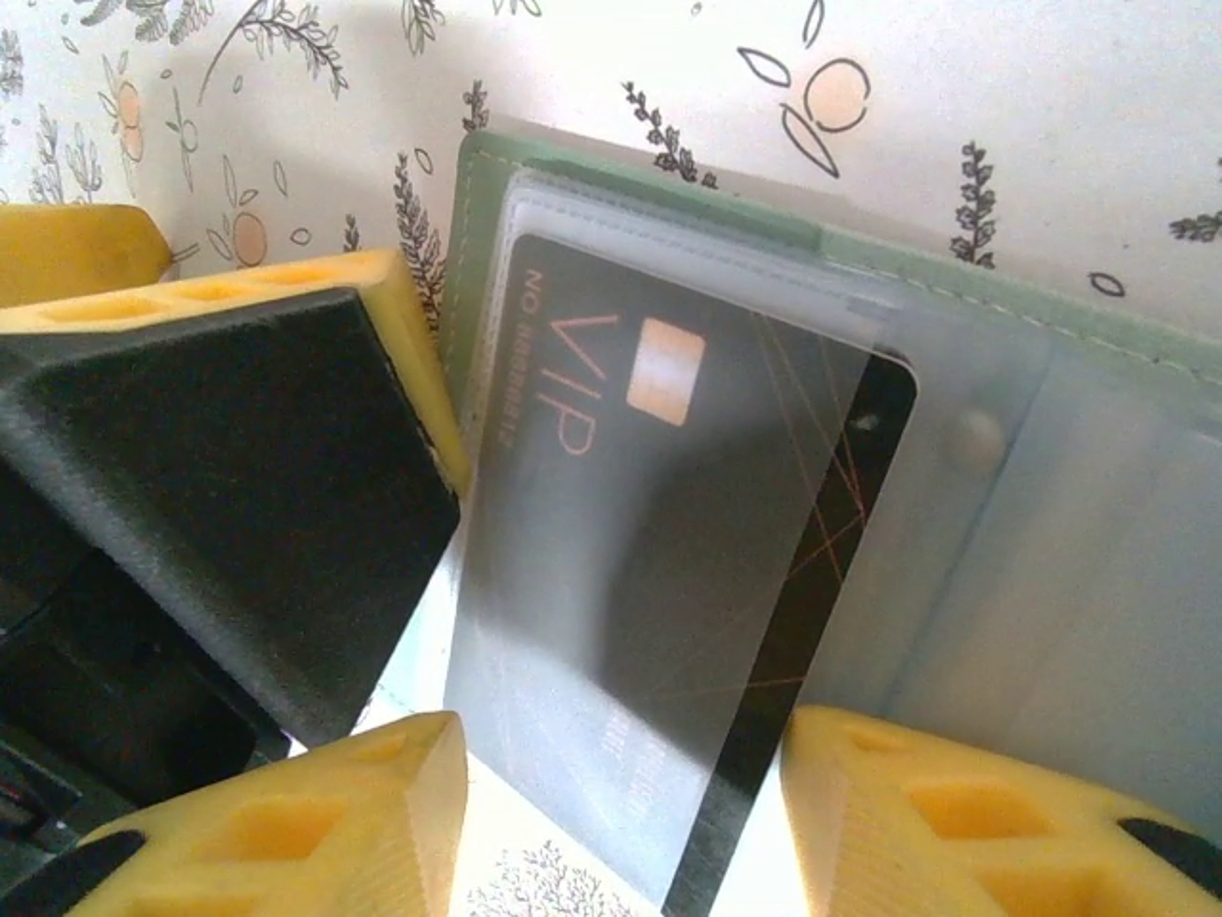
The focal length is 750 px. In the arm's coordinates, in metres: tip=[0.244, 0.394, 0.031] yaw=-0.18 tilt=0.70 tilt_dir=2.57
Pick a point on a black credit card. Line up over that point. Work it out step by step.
Black credit card: pixel (650, 554)
Spot straight below the gripper: (663, 714)
Gap right in the image ~ 0.000 m
Gap up in the image ~ 0.023 m
Image right, in the arm's axes = (cos(yaw), sin(yaw)) = (cos(-0.18), sin(-0.18)) = (0.984, -0.179)
Image up, in the arm's axes = (-sin(yaw), cos(yaw)) = (0.179, 0.984)
Move = gap right * image right + gap up * image up = 0.000 * (0.984, -0.179) + 0.023 * (0.179, 0.984) = (0.004, 0.023) m
New position = tip + move = (0.244, 0.394) + (0.004, 0.023) = (0.248, 0.417) m
Length of the move = sqrt(0.004**2 + 0.023**2) = 0.023 m
Lined up before the move (within 0.02 m)? 0.023 >= 0.02, so no
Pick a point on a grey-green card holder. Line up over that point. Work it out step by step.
Grey-green card holder: pixel (764, 213)
Spot straight below the gripper: (663, 714)
Gap right in the image ~ 0.011 m
Gap up in the image ~ 0.064 m
Image right, in the arm's axes = (cos(yaw), sin(yaw)) = (cos(-0.18), sin(-0.18)) = (0.984, -0.179)
Image up, in the arm's axes = (-sin(yaw), cos(yaw)) = (0.179, 0.984)
Move = gap right * image right + gap up * image up = 0.011 * (0.984, -0.179) + 0.064 * (0.179, 0.984) = (0.022, 0.061) m
New position = tip + move = (0.244, 0.394) + (0.022, 0.061) = (0.266, 0.455) m
Length of the move = sqrt(0.022**2 + 0.061**2) = 0.065 m
Lined up before the move (within 0.02 m)? 0.065 >= 0.02, so no
